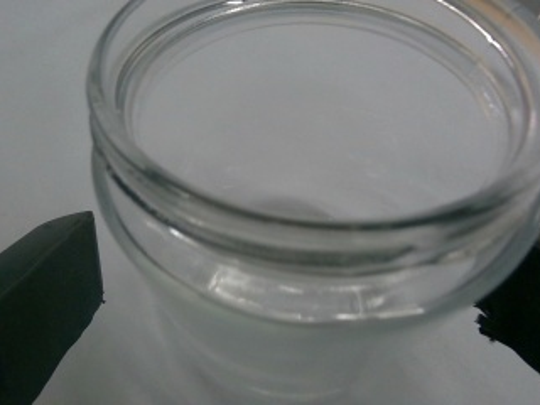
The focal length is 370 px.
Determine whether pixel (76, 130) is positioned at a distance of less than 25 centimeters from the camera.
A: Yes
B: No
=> A
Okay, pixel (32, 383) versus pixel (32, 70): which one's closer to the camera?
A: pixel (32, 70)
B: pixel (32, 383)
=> B
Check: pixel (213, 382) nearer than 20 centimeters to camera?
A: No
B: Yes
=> B
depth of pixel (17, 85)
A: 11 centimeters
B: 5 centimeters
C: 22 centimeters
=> C
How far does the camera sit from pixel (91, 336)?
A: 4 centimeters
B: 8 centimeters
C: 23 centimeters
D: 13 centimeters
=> D
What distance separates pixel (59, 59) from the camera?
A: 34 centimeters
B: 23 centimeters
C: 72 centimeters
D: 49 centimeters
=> B
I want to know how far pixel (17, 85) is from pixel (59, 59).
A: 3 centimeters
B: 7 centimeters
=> A
